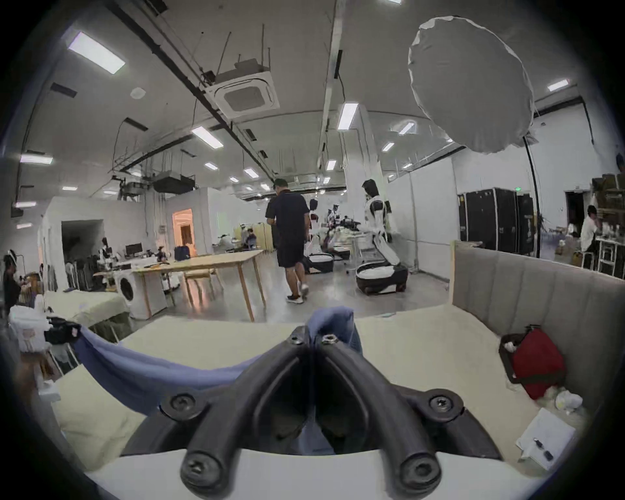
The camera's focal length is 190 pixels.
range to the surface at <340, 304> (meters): 2.19
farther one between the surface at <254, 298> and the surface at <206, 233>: surface at <206, 233>
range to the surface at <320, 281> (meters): 3.30
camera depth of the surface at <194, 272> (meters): 2.76
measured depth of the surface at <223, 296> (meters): 2.90
